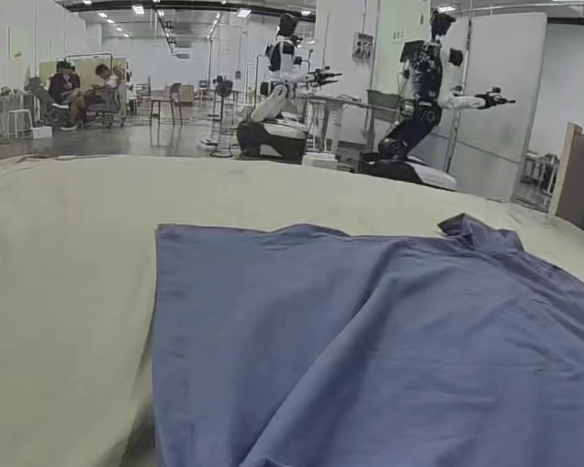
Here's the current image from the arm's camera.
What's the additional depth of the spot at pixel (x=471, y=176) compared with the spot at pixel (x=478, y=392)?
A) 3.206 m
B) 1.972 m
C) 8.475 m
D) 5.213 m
A) 3.206 m
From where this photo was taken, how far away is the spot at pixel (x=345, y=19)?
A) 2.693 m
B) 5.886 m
B) 5.886 m
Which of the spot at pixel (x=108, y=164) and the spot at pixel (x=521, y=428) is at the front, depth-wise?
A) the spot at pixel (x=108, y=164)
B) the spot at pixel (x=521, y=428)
B) the spot at pixel (x=521, y=428)
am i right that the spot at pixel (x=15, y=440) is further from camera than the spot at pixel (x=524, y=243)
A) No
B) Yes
A) No
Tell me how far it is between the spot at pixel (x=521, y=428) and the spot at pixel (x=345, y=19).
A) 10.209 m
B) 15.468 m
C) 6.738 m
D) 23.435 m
C) 6.738 m
